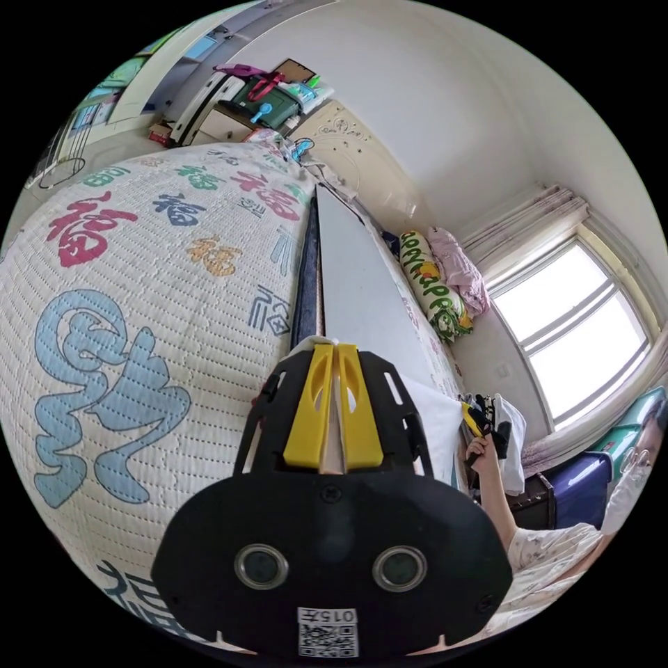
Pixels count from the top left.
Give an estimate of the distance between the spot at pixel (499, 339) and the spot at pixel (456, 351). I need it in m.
around 0.5 m

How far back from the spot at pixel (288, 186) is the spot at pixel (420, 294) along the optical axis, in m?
around 0.9 m

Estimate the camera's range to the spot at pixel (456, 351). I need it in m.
around 1.8 m

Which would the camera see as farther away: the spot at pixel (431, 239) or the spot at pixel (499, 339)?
the spot at pixel (431, 239)

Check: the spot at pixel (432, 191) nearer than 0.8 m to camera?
no

